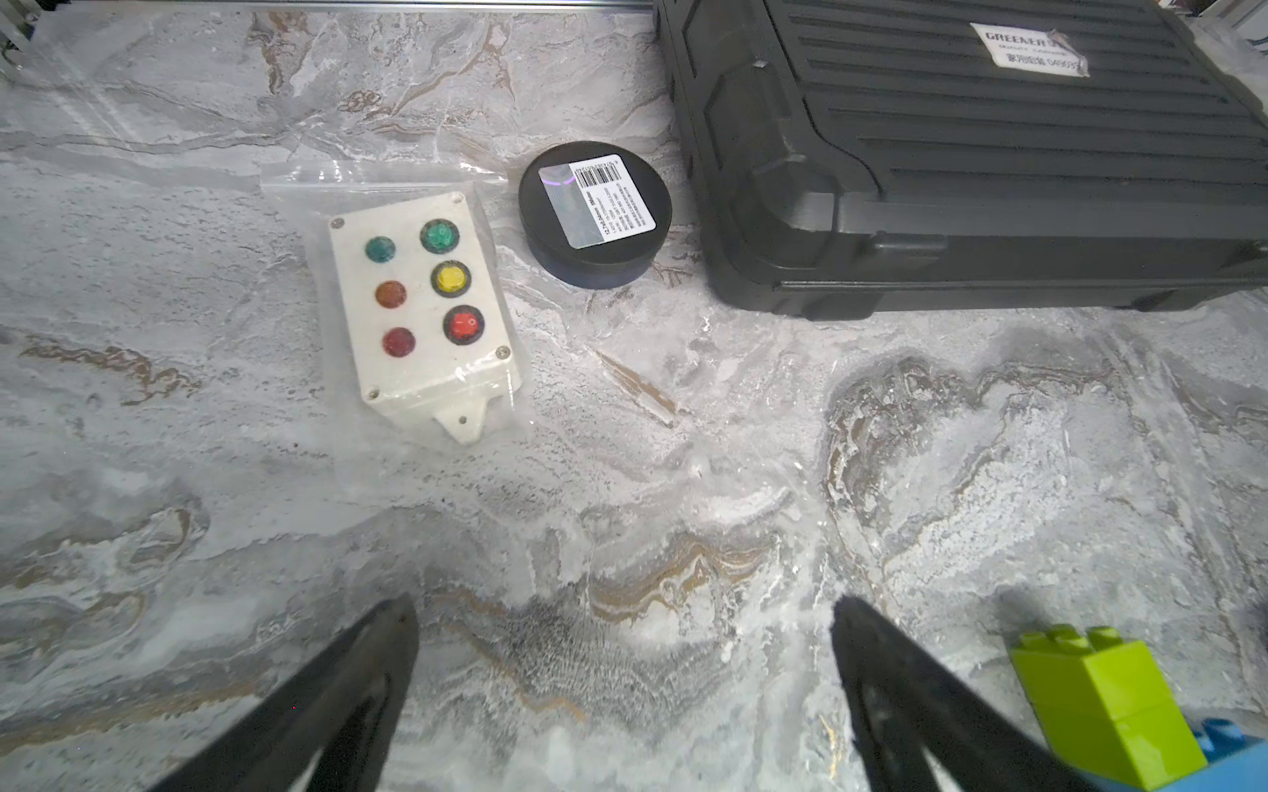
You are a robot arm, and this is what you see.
1. in this photo, which way does the black puck have to slide to end up at the lime green brick at pixel (1142, 749): right or left?
Right.
2. Please say whether the black puck is too wide for gripper fingers that open to 100 millimeters. Answer yes or no.
No.
3. The black puck doesn't move. Which direction in the frame, up or down, does the lime green brick at pixel (1142, 749) have to travel to reach it?
Up.
